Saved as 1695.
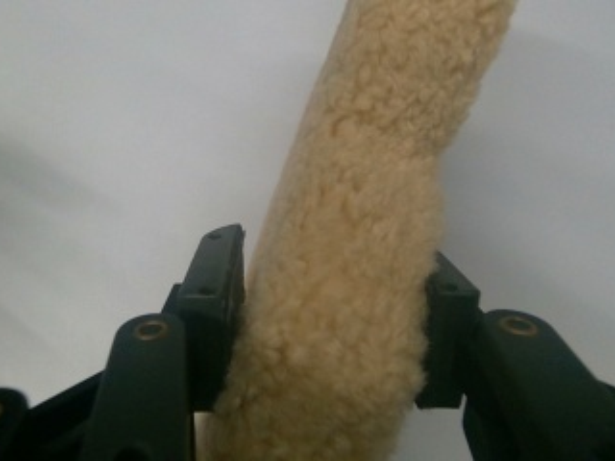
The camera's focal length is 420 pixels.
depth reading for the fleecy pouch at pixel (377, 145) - 8.9 centimetres
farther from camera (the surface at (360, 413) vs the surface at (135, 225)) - The surface at (135, 225)
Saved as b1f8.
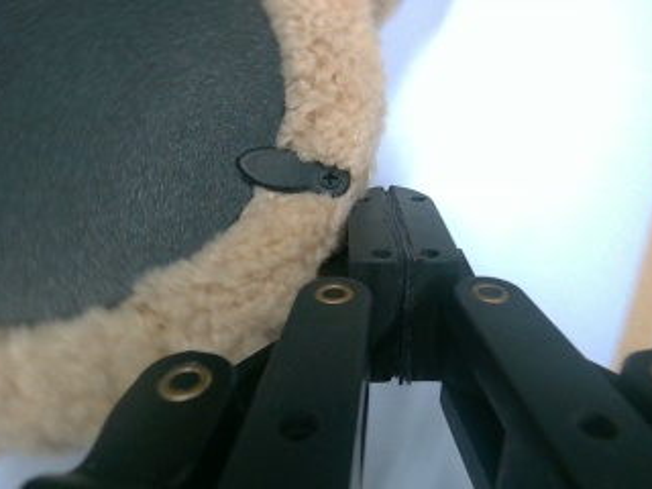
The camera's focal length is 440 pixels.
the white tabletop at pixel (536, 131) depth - 12.2 centimetres
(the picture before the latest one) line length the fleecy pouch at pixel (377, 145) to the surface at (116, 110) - 19.3 centimetres
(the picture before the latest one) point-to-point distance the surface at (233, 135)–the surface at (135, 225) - 6.9 centimetres
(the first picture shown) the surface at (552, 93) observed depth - 21.2 centimetres
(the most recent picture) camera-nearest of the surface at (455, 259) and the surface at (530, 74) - The surface at (455, 259)
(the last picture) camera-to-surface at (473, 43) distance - 12.8 centimetres
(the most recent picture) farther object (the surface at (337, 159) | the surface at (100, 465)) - The surface at (337, 159)
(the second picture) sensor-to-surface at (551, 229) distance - 11.5 centimetres
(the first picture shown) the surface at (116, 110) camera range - 22.8 centimetres
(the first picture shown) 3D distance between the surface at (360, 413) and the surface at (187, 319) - 3.4 centimetres
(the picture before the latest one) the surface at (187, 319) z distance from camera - 7.3 centimetres
